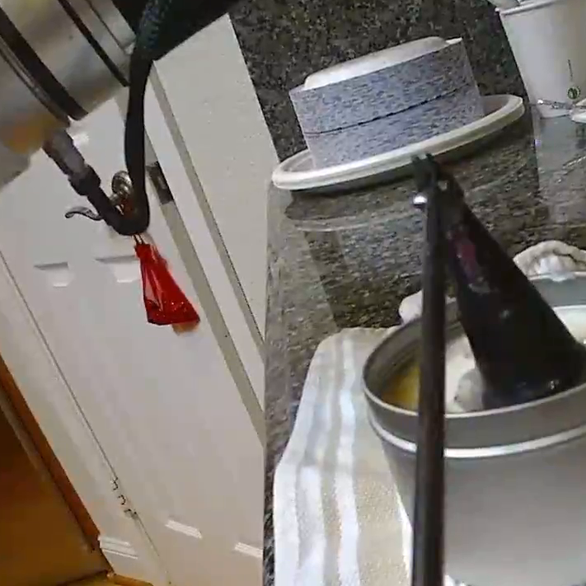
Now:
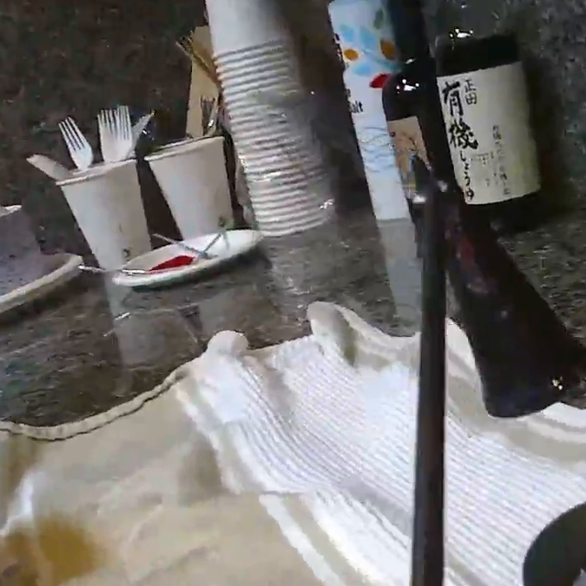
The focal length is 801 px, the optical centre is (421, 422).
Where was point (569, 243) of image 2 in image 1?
out of view
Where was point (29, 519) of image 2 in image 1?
out of view
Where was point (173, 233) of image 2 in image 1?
out of view
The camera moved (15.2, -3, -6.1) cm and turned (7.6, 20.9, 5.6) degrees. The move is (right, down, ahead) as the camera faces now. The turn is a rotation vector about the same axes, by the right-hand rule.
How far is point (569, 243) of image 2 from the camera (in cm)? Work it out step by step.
Match in image 1: out of view, so can't triangulate
Estimated depth ~ 59.5 cm
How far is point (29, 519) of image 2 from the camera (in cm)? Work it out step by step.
Match in image 1: out of view, so can't triangulate
Estimated depth ~ 34.4 cm
